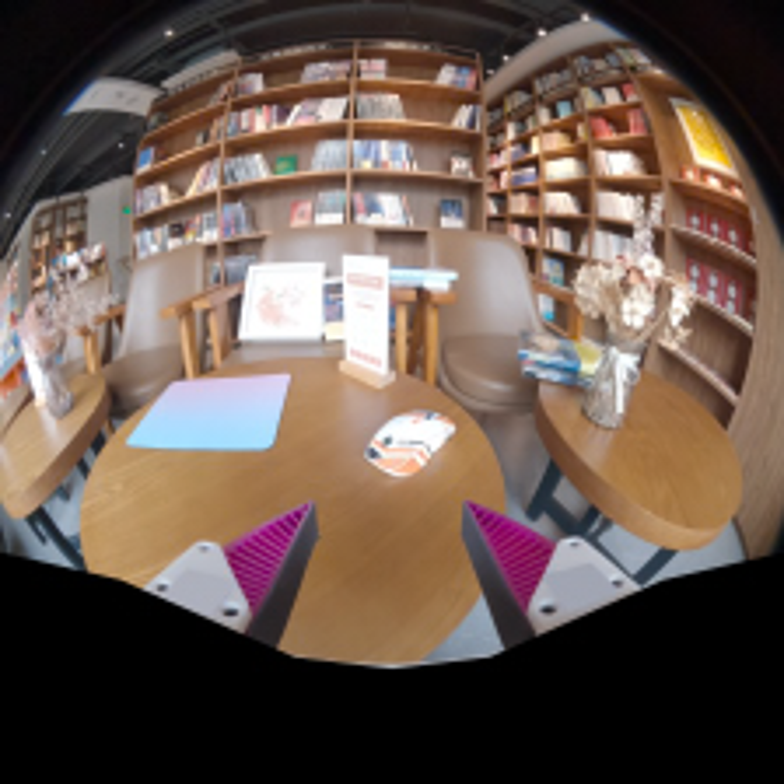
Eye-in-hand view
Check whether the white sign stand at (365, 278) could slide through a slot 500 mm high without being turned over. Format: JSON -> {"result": true}
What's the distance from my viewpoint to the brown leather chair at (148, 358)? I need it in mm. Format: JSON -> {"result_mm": 860}
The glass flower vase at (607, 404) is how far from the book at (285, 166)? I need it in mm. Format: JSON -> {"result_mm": 2184}
